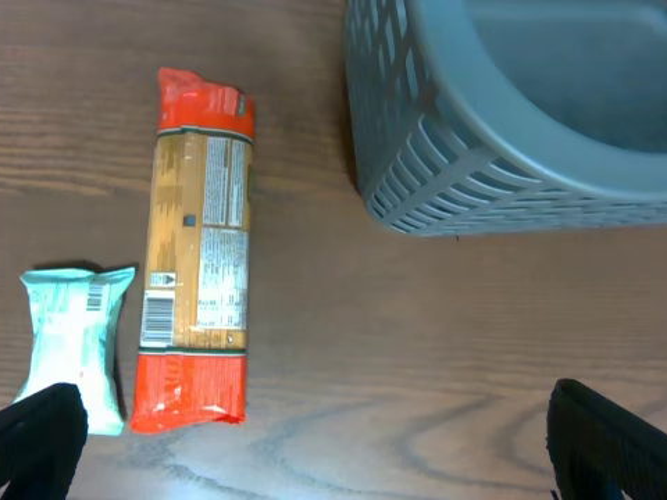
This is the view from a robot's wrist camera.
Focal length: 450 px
So that the arms' paths don't cross, which object should the right-hand arm in the image handle, the mint green packet at (74, 340) or the orange-ended packet at (200, 250)?

the orange-ended packet

Shifting my gaze from the orange-ended packet at (200, 250) to the mint green packet at (74, 340) in this shot, do my eyes move left or right?

left

With y growing downward, would a filter keeping objects whose y is smaller than the y of the mint green packet at (74, 340) keep the orange-ended packet at (200, 250)?

yes

